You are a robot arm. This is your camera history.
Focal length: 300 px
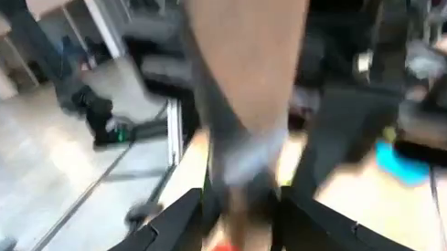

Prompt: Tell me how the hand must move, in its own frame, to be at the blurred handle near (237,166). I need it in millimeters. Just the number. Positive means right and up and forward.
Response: -3, 20, -17

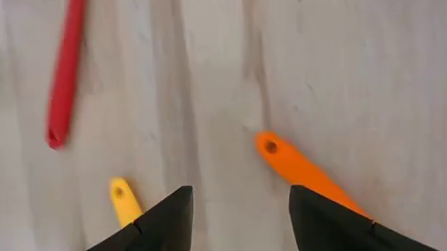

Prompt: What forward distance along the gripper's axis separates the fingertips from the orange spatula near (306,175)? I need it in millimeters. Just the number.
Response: 61

